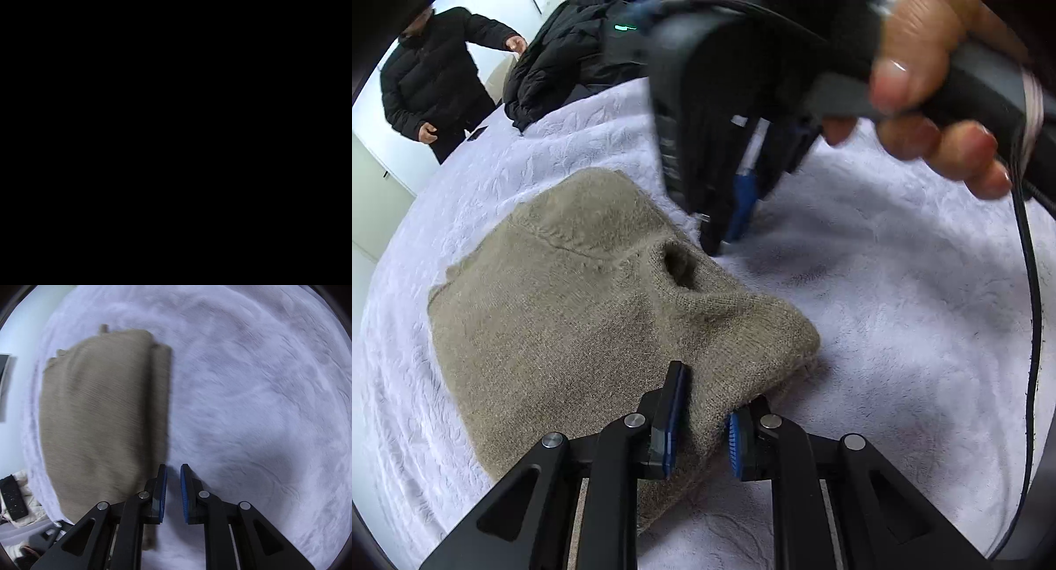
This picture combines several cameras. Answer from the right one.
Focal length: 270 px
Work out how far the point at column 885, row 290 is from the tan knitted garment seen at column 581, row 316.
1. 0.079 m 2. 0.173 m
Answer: 2. 0.173 m
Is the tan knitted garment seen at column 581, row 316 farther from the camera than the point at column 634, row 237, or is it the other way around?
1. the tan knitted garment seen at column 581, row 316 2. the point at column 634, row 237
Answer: 2. the point at column 634, row 237
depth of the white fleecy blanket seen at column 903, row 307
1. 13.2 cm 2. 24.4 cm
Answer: 1. 13.2 cm
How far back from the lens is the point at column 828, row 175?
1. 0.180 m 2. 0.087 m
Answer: 1. 0.180 m
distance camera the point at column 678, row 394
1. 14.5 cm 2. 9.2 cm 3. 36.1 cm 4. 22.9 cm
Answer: 2. 9.2 cm
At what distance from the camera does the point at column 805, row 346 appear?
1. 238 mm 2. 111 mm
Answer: 2. 111 mm
